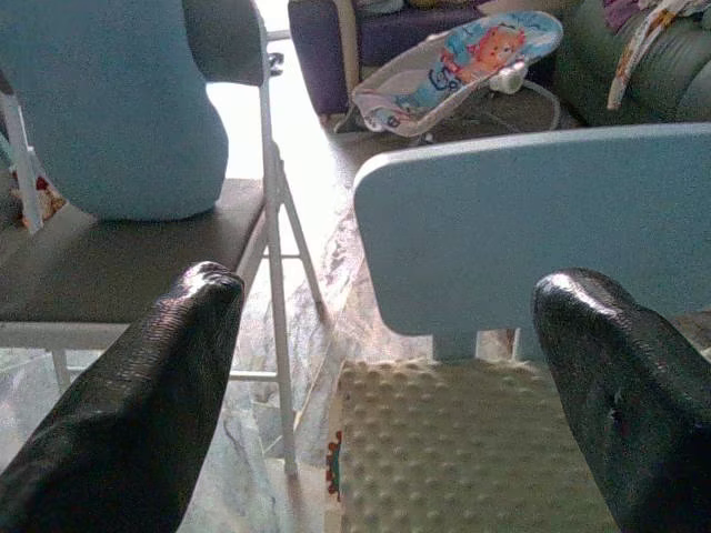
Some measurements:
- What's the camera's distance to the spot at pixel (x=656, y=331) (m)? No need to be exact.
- Approximately 0.07 metres
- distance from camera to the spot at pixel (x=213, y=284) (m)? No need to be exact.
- Approximately 0.09 metres
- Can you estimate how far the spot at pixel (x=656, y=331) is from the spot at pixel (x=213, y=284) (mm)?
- Approximately 78 millimetres
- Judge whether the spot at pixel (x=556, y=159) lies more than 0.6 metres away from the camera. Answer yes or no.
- No
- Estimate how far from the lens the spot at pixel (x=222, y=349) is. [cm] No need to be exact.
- Approximately 9 centimetres
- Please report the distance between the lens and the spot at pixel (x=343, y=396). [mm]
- Approximately 456 millimetres
